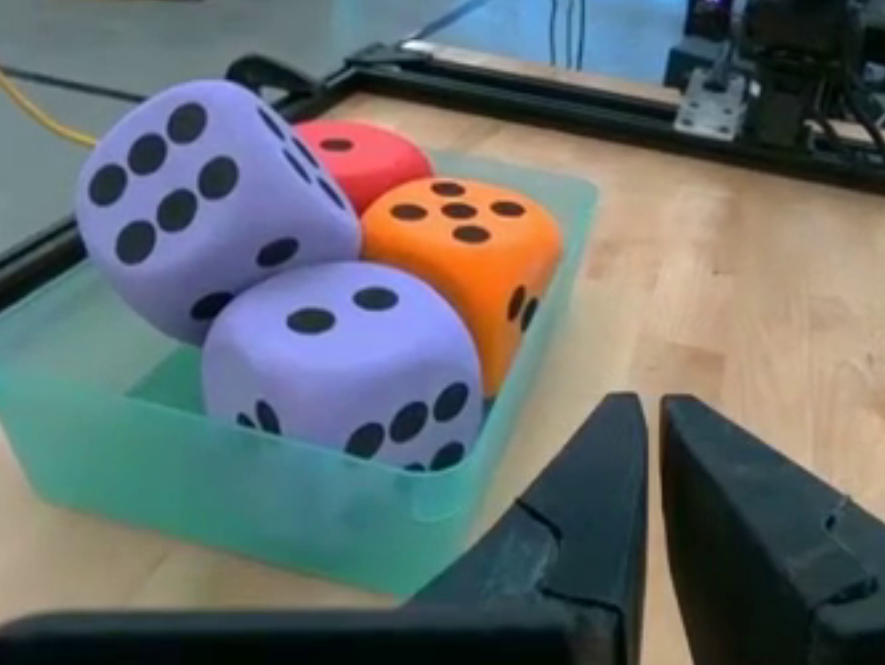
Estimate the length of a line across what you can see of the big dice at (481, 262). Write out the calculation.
True size ≈ 8.6 cm
Opposite edges: (411, 185), (531, 317)
Size in pixels = √((531 − 411)² + (317 − 185)²) = 178 px
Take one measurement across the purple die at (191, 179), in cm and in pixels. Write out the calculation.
True size ≈ 8.1 cm
Opposite edges: (149, 99), (249, 286)
Size in pixels = √((249 − 149)² + (286 − 99)²) = 212 px
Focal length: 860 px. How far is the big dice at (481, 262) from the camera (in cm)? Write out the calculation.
Distance = focal length × true size / size in pixels = 860 × 8.6 / 178 = 41.6 cm
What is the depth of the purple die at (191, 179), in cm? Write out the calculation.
Distance = focal length × true size / size in pixels = 860 × 8.1 / 212 = 32.9 cm
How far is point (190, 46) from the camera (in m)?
3.222
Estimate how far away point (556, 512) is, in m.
0.073
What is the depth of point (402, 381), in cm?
30.5
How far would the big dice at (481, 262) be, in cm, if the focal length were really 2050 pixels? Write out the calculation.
Distance = focal length × true size / size in pixels = 2050 × 8.6 / 178 = 99.0 cm
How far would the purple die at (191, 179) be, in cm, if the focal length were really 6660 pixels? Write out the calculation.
Distance = focal length × true size / size in pixels = 6660 × 8.1 / 212 = 254.5 cm
